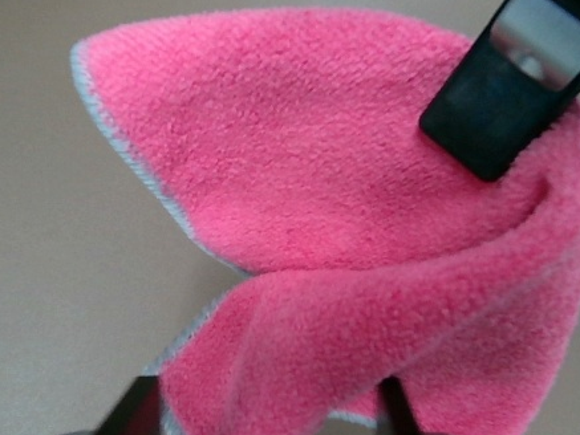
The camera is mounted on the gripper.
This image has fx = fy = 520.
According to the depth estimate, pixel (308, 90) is 5.0 in from the camera.
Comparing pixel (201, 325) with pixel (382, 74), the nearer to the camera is pixel (382, 74).
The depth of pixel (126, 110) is 5.3 in.
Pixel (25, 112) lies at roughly 15.2 in from the camera.
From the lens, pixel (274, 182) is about 5.9 in away.
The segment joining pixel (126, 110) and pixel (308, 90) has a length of 1.9 in.
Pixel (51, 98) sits 15.6 in from the camera.
